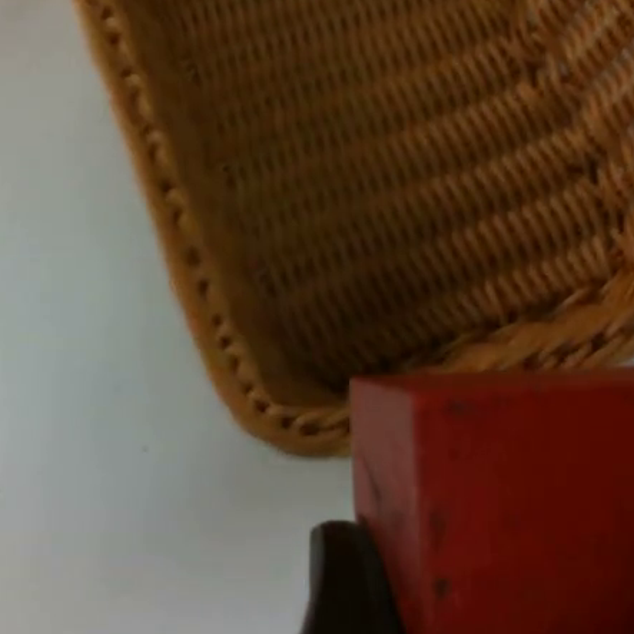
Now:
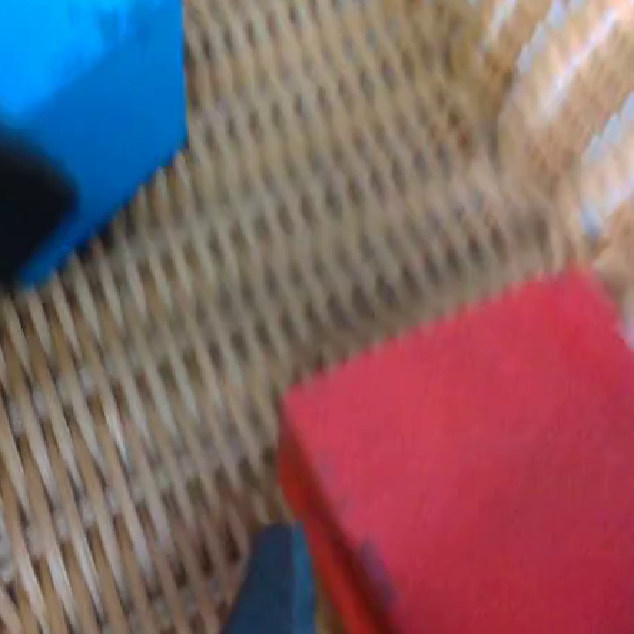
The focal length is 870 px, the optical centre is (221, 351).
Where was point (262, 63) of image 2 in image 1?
out of view
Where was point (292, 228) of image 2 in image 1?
[371, 15]
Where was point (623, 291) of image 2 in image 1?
[544, 46]
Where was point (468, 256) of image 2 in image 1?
[466, 31]
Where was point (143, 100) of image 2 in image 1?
out of view
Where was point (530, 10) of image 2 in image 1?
out of view
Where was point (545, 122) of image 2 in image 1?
out of view
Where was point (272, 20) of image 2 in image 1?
out of view
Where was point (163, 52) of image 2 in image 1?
out of view
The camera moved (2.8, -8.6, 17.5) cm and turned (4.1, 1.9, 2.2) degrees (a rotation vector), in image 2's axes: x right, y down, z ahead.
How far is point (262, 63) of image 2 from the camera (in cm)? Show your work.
Same point in image 1: out of view, so can't triangulate
Estimated depth ≈ 20.9 cm
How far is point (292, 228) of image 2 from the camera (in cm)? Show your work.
Same point in image 1: (371, 15)
Lens distortion: small
With the camera's turn undone = (371, 15) rotated by (-4.1, -1.9, -2.2) degrees = (327, 81)
Parallax in y = 81 − 228 = -147 px
Pixels from centre = 81 − 351 = -270 px
Depth = (focal length × move down − pixels from centre × move ahead) ÷ parallax = (870 × (-8.6) − (-270) × 17.5) ÷ (-147) = (-7482 − (-4725)) ÷ (-147) = -2757 ÷ (-147) = 18.8 cm
